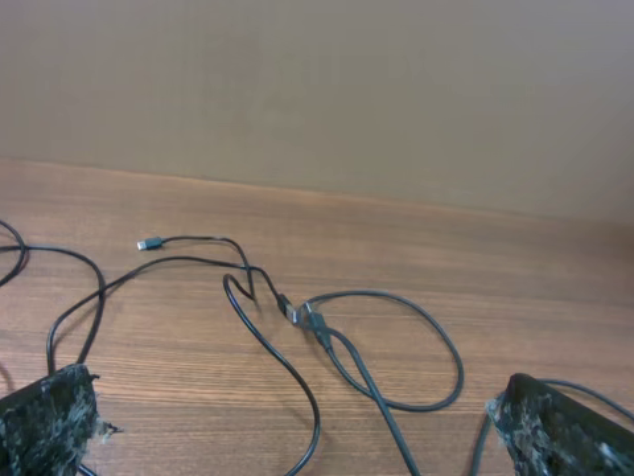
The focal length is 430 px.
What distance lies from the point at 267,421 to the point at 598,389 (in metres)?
0.289

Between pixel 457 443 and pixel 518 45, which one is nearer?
pixel 457 443

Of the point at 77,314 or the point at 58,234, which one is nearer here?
the point at 77,314

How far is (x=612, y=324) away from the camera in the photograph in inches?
18.29

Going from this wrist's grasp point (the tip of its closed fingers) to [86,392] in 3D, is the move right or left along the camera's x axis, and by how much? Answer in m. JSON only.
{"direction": "left", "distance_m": 0.046}

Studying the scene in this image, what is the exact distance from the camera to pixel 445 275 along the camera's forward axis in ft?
1.614

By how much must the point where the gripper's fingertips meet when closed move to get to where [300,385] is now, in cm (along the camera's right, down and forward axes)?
(-0.9, 7.5, 22.2)

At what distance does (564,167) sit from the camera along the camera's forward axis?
66.8 centimetres

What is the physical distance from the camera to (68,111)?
54.6cm

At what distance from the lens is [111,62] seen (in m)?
0.524

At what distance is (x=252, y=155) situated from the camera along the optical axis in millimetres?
603

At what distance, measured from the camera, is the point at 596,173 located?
2.230ft

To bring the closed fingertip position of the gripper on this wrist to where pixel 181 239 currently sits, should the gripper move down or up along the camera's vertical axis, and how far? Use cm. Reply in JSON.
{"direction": "up", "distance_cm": 3.2}

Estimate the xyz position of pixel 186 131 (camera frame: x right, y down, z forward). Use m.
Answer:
(-0.177, -0.144, 0.577)

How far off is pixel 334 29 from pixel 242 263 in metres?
0.316

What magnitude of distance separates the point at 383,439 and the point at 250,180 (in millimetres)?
423

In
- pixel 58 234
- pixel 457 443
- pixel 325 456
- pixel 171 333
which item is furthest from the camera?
pixel 58 234

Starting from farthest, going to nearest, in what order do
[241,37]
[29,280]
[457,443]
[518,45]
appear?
[518,45], [241,37], [29,280], [457,443]

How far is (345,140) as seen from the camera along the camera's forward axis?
0.607 meters

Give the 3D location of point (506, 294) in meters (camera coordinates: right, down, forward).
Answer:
(0.210, 0.062, 0.481)

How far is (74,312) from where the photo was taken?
1.116ft

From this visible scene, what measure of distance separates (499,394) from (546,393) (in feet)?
0.979

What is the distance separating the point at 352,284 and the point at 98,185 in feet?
1.144

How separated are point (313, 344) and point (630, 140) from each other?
24.04 inches

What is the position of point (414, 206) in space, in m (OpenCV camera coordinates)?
(0.146, -0.047, 0.652)

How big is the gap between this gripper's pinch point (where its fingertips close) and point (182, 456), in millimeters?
202

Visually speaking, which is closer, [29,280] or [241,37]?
[29,280]
